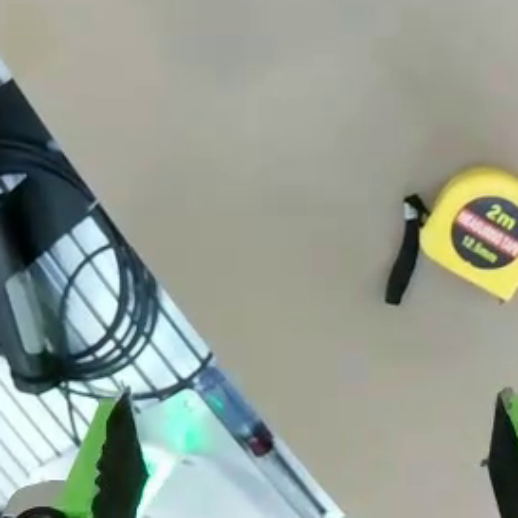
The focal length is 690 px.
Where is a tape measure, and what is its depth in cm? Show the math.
Location: (482, 232)
Edges: (463, 174), (467, 280)
Size in the image = √((467 - 463)² + (280 - 174)²) = 106 px
Real size ≈ 5.6 cm
Distance from the camera = focal length × real size / size in the image = 690 × 5.6 / 106 = 36.5 cm
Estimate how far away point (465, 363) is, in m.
0.38
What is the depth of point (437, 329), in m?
0.38
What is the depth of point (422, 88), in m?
0.35
